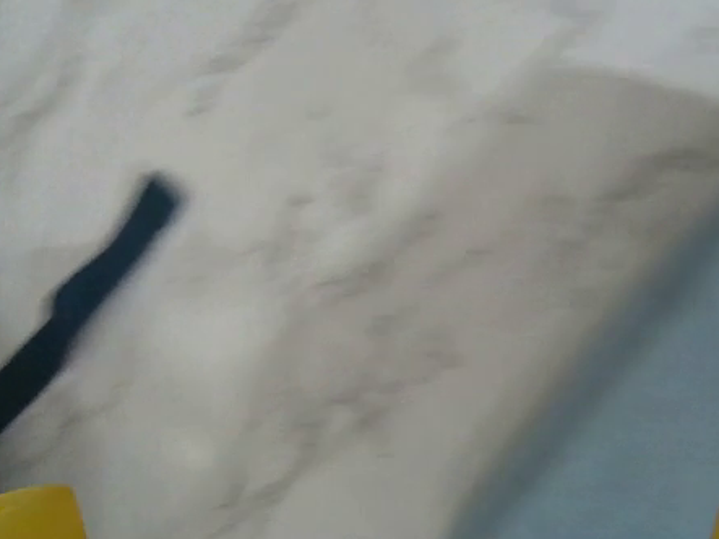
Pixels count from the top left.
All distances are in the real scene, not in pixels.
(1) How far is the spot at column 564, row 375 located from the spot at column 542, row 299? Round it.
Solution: Around 3 cm
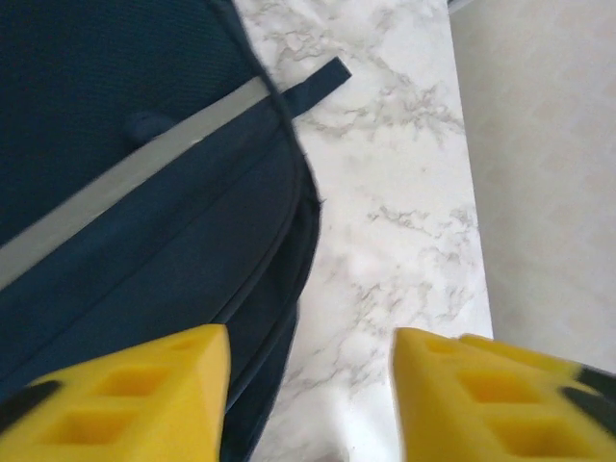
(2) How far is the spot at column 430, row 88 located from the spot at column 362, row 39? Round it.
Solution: Around 12 cm
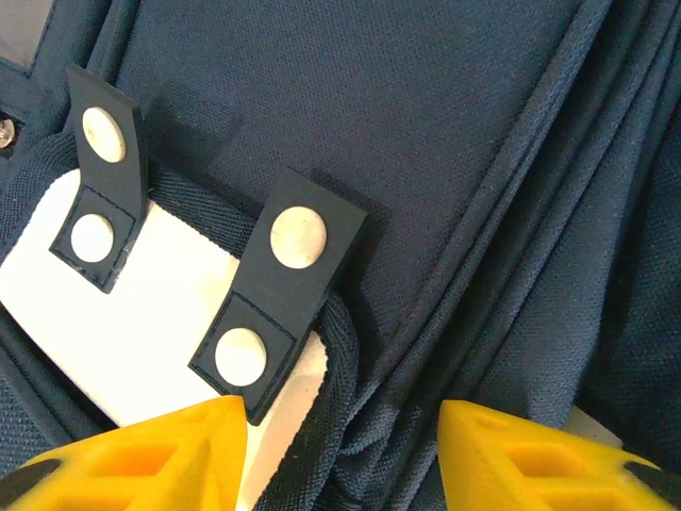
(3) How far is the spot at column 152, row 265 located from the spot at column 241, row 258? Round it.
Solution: Around 3 cm
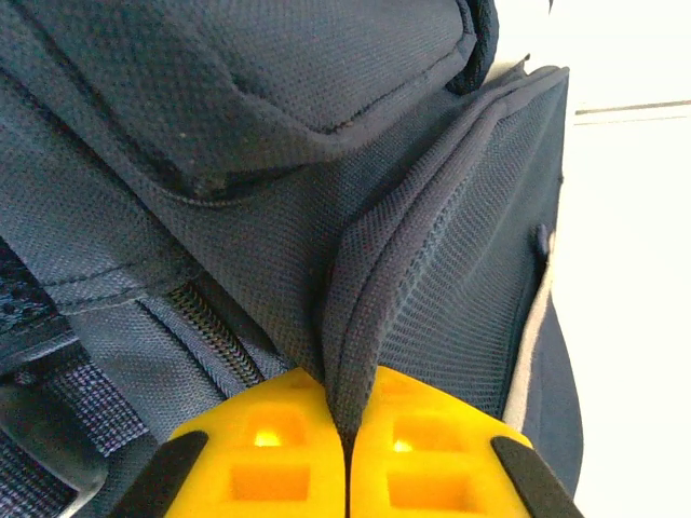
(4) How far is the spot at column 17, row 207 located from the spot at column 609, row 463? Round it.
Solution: Around 71 cm
